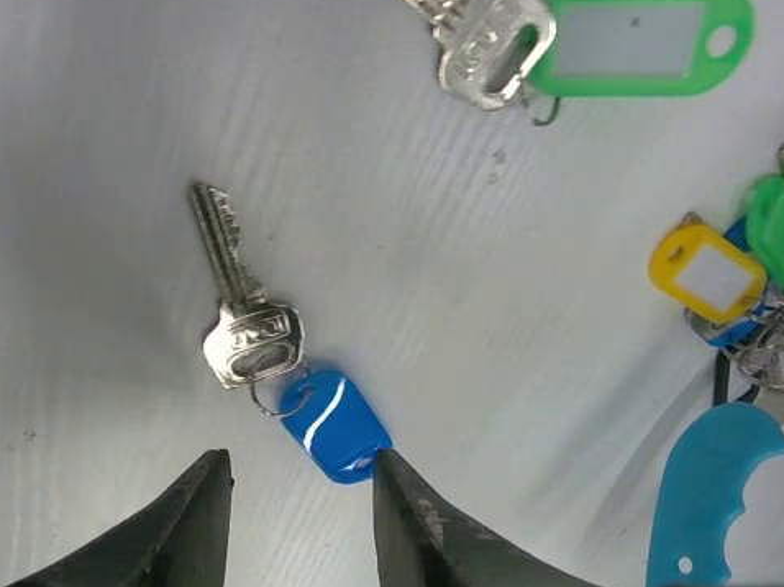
Compared with the jaws, the silver key at pixel (256, 341) is further to the left in the image.
Decreasing the gripper's distance from the blue tag at pixel (337, 427) requires a lateral move to the right.
